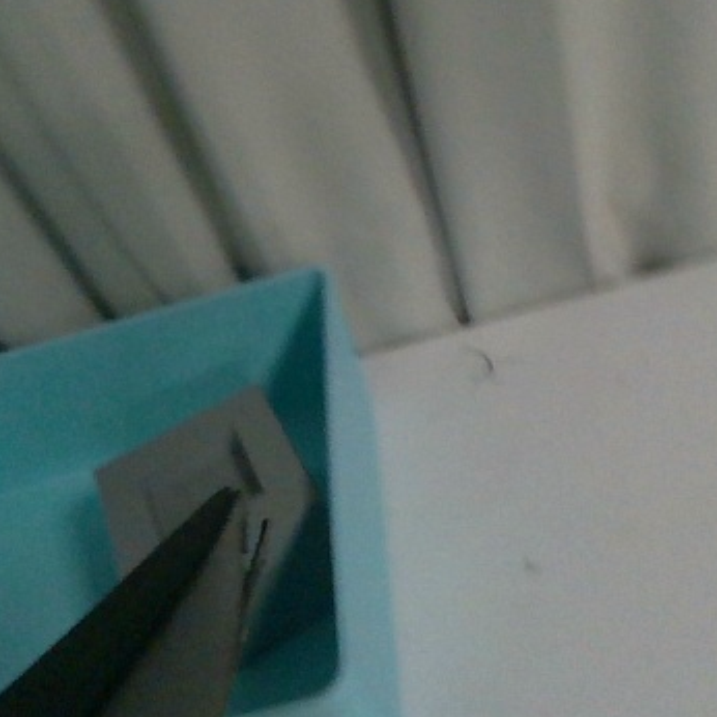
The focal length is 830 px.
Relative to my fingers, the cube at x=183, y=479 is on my left.
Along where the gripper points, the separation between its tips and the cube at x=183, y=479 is 21.7 cm.
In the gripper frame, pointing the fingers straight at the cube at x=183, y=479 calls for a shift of 12.9 cm to the left and 19.0 cm down.
